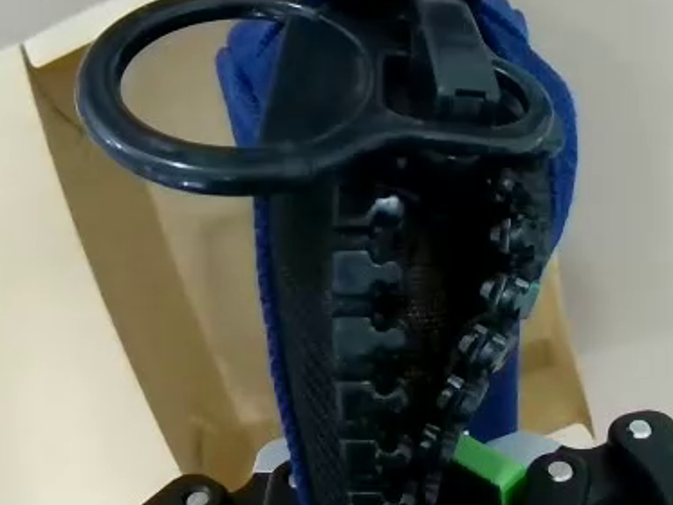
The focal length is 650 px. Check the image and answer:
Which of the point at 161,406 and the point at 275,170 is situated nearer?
the point at 275,170

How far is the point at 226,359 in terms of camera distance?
0.358 metres

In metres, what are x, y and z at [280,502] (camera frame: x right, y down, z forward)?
(-0.009, 0.040, 0.100)

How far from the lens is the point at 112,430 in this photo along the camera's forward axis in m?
0.277

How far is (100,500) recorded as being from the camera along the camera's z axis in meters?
0.287

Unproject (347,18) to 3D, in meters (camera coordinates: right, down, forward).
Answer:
(0.001, -0.032, 0.087)

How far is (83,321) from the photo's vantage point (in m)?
0.267

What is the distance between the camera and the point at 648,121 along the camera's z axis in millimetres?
312

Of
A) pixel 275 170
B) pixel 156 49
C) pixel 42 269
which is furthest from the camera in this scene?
pixel 156 49

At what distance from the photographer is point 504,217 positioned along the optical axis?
77 mm

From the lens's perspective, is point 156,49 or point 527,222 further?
point 156,49

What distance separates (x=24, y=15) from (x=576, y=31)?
0.983ft

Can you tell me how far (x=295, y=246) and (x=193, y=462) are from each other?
0.811 feet

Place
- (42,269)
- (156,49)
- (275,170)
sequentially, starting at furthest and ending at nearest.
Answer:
(156,49)
(42,269)
(275,170)

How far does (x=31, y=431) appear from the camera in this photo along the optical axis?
284mm

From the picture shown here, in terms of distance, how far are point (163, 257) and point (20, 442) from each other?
12.1cm

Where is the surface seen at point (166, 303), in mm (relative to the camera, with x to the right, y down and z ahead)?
(-85, 26, 322)

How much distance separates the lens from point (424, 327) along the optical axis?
7.9 cm

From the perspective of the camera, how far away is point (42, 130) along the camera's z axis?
251 millimetres

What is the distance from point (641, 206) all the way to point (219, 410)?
9.84 inches

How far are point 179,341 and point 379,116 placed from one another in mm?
271

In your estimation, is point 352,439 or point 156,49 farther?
point 156,49
